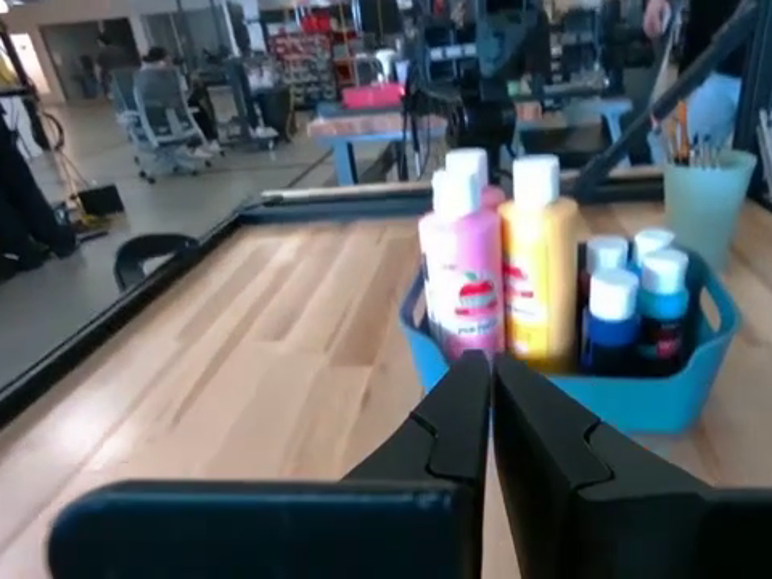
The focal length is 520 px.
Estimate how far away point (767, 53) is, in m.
0.633
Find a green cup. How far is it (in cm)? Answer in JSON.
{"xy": [703, 190], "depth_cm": 49.0}
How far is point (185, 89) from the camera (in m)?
4.162
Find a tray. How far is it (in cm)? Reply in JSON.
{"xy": [647, 404], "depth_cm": 29.7}
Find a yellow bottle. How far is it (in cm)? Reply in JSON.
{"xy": [539, 214], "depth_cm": 31.1}
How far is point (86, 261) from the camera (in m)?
3.072
